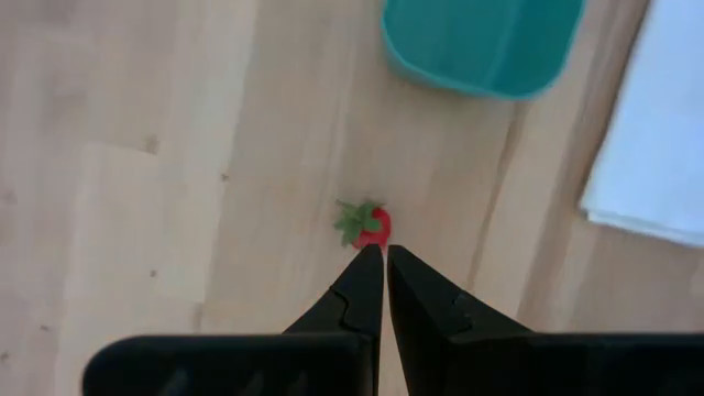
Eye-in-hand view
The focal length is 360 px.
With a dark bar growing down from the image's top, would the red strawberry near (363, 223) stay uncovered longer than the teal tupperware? Yes
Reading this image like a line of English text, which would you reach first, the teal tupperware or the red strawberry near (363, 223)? The red strawberry
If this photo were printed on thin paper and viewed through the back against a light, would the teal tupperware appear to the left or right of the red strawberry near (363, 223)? Left
